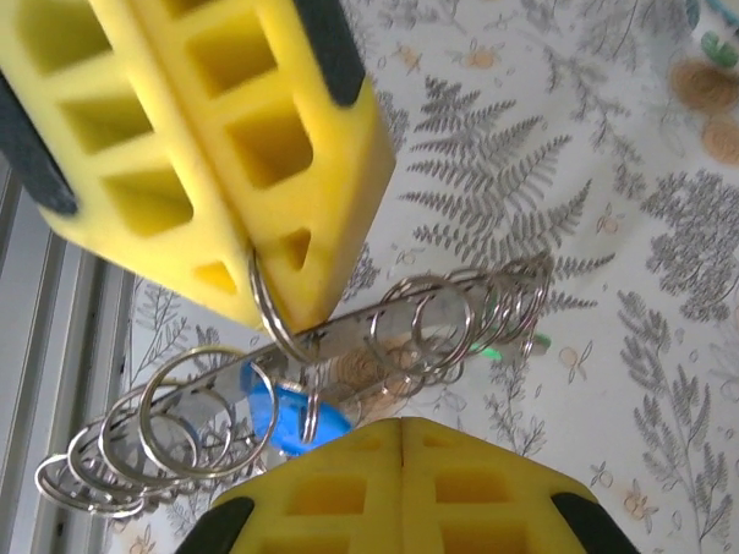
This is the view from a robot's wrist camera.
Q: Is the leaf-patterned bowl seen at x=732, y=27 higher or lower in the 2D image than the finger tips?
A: higher
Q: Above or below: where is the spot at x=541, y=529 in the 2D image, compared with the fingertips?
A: below
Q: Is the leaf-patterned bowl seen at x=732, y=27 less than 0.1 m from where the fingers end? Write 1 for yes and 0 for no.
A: 0
